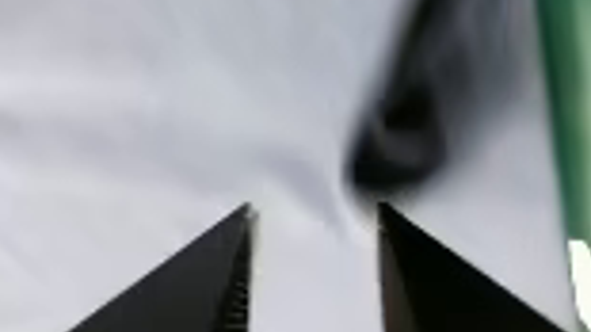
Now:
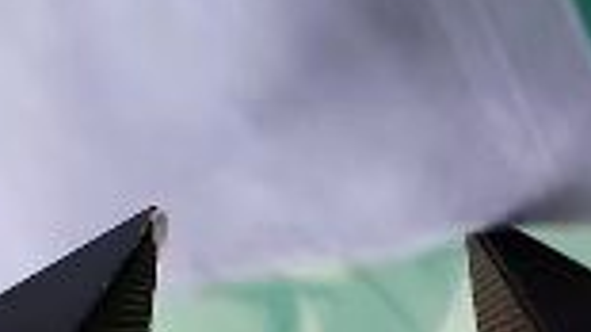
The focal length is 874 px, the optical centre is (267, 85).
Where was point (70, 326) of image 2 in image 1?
on the gripper
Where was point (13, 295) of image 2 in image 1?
on the gripper
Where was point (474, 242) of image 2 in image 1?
on the gripper
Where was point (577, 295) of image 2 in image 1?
on the gripper
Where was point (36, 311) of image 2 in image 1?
on the gripper
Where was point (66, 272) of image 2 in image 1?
on the gripper
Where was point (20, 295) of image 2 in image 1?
on the gripper
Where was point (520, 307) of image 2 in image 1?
on the gripper
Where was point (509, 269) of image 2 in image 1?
on the gripper
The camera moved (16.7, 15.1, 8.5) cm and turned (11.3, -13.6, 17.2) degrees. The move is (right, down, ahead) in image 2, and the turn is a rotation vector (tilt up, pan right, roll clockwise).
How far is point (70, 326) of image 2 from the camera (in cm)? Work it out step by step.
Same point in image 1: it moves with the camera, so can't triangulate
Estimated depth ≈ 14.1 cm
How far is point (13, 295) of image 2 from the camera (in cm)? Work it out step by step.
Same point in image 1: it moves with the camera, so can't triangulate
Estimated depth ≈ 15.0 cm
